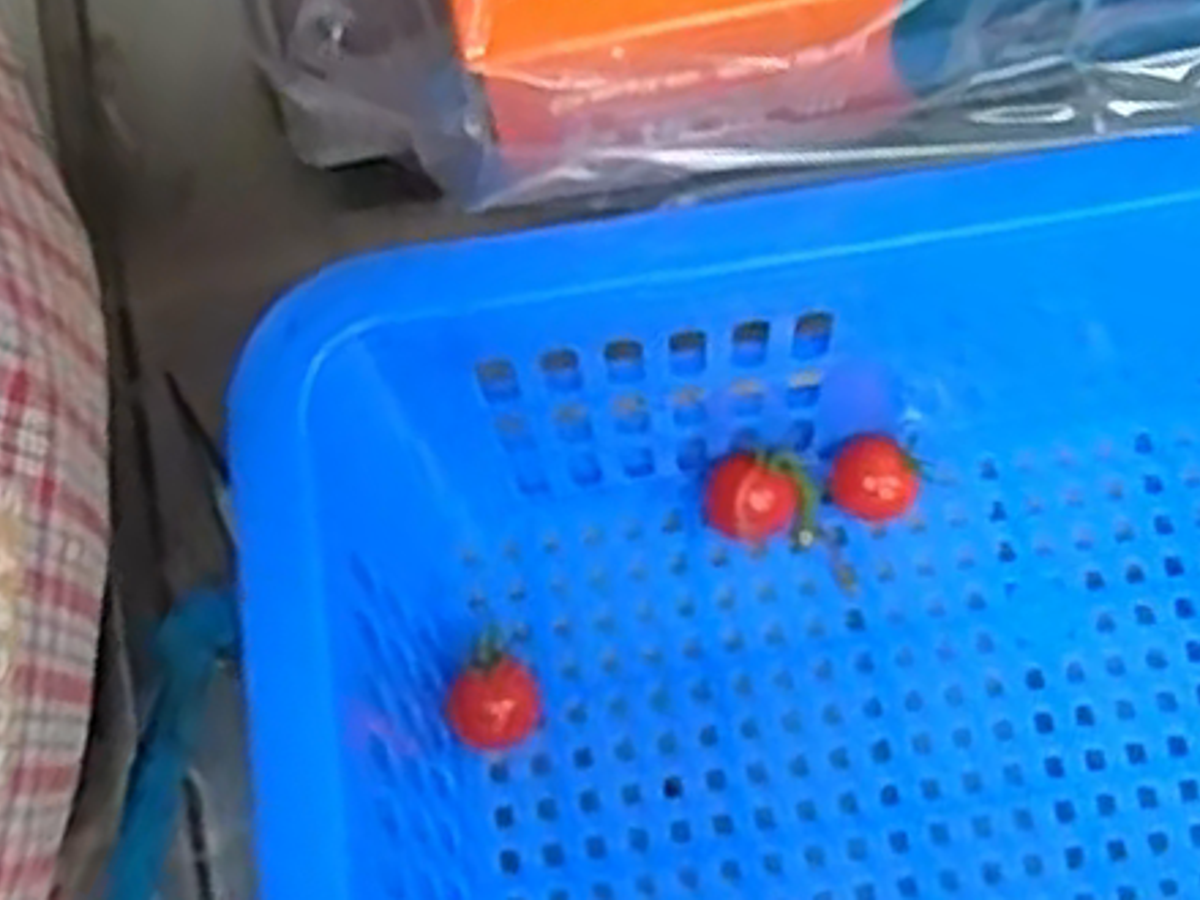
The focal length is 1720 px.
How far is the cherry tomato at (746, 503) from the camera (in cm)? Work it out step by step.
Endpoints: (703, 498), (801, 498)
Real size ≈ 3.0 cm
Size in the image = 801 - 703 = 98 px
Distance = focal length × real size / size in the image = 1720 × 3.0 / 98 = 52.7 cm
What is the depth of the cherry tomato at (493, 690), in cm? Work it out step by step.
Endpoints: (493, 627), (493, 752)
Real size ≈ 3.6 cm
Size in the image = 752 - 627 = 125 px
Distance = focal length × real size / size in the image = 1720 × 3.6 / 125 = 49.5 cm
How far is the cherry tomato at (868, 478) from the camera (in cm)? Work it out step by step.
Endpoints: (827, 479), (920, 479)
Real size ≈ 2.8 cm
Size in the image = 920 - 827 = 93 px
Distance = focal length × real size / size in the image = 1720 × 2.8 / 93 = 51.8 cm
